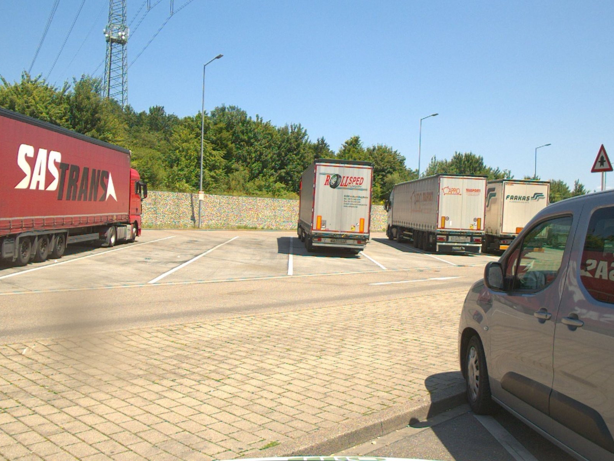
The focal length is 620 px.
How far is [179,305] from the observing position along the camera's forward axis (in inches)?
438

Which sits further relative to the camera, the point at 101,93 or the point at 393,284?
the point at 101,93

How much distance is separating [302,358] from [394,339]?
169 centimetres

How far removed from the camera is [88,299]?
11854mm

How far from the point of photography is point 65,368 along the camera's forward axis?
5776mm

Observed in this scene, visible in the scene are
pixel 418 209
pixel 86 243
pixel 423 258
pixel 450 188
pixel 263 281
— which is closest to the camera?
pixel 263 281

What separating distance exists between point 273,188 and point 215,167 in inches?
283

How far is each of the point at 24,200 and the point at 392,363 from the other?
14.0 meters

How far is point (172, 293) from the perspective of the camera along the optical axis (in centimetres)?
1321

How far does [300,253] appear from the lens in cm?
2786

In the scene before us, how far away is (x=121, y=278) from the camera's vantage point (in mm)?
16085

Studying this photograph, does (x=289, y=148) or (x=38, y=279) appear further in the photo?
(x=289, y=148)

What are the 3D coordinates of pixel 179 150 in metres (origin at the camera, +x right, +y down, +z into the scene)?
(-10.57, -6.32, 51.39)

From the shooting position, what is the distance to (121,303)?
11391 mm

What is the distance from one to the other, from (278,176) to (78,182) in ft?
126

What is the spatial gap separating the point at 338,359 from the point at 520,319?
2549 mm

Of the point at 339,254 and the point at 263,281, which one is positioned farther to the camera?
the point at 339,254

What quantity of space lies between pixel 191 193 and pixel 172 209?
227 centimetres

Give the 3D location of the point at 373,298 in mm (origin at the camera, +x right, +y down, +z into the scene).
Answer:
(1379, 1338, 12880)

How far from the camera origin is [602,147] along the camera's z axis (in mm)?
17146

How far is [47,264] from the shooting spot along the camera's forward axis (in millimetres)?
18336

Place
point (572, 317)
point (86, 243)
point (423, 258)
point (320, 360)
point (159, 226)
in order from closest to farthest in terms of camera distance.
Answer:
point (572, 317)
point (320, 360)
point (86, 243)
point (423, 258)
point (159, 226)

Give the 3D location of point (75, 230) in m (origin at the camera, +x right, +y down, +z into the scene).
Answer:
(-8.63, 0.00, 23.06)
